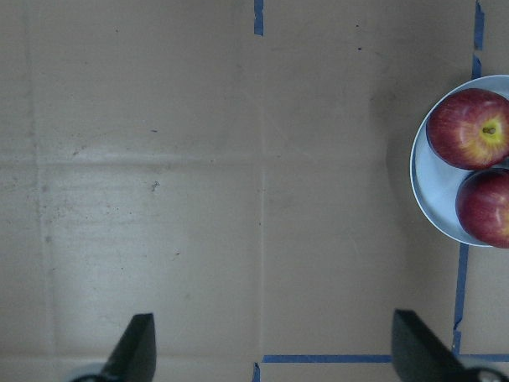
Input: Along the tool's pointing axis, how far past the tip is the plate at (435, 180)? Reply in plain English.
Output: In the pointing direction, the distance still to close between the jaws and the plate at (435, 180) is 27.2 centimeters.
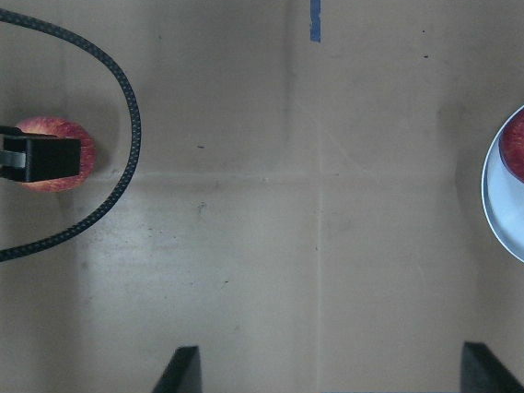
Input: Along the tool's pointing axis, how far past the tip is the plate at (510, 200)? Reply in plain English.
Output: In the pointing direction, the distance still to close between the jaws and the plate at (510, 200) is 27.2 centimeters.
